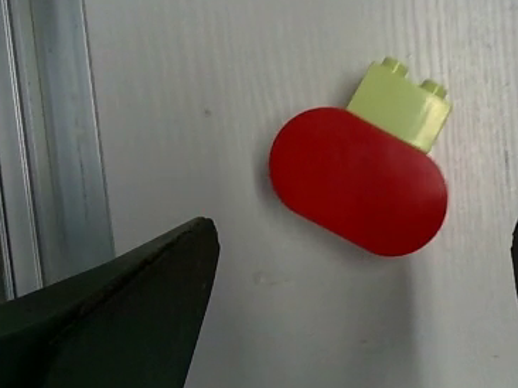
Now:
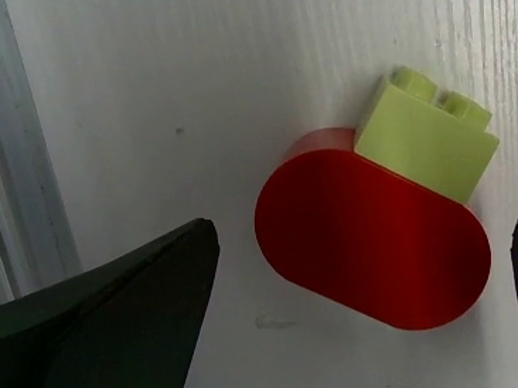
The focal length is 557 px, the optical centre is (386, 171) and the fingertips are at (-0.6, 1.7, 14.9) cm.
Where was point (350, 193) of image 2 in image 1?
[342, 139]
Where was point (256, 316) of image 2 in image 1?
[255, 273]
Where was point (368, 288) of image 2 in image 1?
[354, 216]
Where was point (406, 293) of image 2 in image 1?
[383, 222]
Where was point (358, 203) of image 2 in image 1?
[348, 148]
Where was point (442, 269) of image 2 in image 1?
[410, 204]
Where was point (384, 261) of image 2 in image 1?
[366, 195]
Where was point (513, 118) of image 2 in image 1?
[463, 111]
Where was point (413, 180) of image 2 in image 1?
[390, 132]
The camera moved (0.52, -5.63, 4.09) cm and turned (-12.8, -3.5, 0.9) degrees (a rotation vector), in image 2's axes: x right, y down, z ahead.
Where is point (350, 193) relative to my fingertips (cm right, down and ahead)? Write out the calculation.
Match in image 1: (342, 139)
Lens distortion: small
Corrected for the turn = (342, 139) rotated by (12.8, 3.5, -0.9) degrees = (374, 11)
Parallax in y = 11 - 193 = -182 px
Pixels from centre = 11 - 171 = -160 px
Depth = (focal length * move down - pixels from centre * move ahead) / parallax = (557 * (-5.63) - (-160) * 4.09) / (-182) = (-3135.91 - (-654.4)) / (-182) = -2481.51 / (-182) = 13.6 cm
Right of the camera = (x - centre x) * depth / focal length = (350 - 386) * 13.6 / 557 = -0.9 cm
Down from the camera = (y - centre y) * depth / focal length = (193 - 171) * 13.6 / 557 = 0.5 cm
From the fingertips = (right, down, depth) - fingertips = (-0.9, 0.5, 13.6) - (-0.6, 1.7, 14.9) = (-0.3, -1.2, -1.3) cm
Would closing now pinch that exact spot? maybe
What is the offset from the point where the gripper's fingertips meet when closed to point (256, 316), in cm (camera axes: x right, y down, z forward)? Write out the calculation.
Match in image 1: (255, 273)
Lens distortion: small
Corrected for the turn = (255, 273) rotated by (12.8, 3.5, -0.9) degrees = (293, 149)
Parallax in y = 149 - 316 = -167 px
Pixels from centre = 149 - 171 = -22 px
Depth = (focal length * move down - pixels from centre * move ahead) / parallax = (557 * (-5.63) - (-22) * 4.09) / (-167) = (-3135.91 - (-89.98)) / (-167) = -3045.93 / (-167) = 18.2 cm
Right of the camera = (x - centre x) * depth / focal length = (256 - 386) * 18.2 / 557 = -4.2 cm
Down from the camera = (y - centre y) * depth / focal length = (316 - 171) * 18.2 / 557 = 4.7 cm
From the fingertips = (right, down, depth) - fingertips = (-4.2, 4.7, 18.2) - (-0.6, 1.7, 14.9) = (-3.6, 3.0, 3.3) cm
Would closing now pinch that exact spot? no
